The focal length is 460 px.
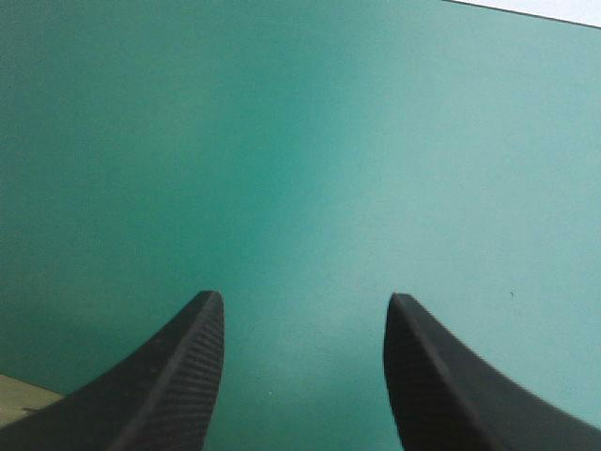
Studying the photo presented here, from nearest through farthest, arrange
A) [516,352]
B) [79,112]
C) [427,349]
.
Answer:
1. [427,349]
2. [516,352]
3. [79,112]

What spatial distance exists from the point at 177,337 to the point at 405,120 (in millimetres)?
283

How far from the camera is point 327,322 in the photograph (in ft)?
0.991

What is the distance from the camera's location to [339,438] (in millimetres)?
277

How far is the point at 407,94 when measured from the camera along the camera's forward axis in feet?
1.145

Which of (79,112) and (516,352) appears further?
(79,112)

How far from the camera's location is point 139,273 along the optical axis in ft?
1.106

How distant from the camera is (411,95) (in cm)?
34.8

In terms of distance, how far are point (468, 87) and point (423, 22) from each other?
0.227 ft

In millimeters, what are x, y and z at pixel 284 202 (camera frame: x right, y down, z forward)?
(-11, -1, 336)

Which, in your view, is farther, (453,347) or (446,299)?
(446,299)

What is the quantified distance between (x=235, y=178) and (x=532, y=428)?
11.80 inches

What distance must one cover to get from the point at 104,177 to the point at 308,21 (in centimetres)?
20.8

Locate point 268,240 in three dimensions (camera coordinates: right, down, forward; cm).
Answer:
(-2.2, 2.6, 32.9)

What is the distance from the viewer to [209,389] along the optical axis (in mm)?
107

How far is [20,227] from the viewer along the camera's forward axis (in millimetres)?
365

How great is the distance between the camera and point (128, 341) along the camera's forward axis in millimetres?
322

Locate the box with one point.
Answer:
(21, 399)
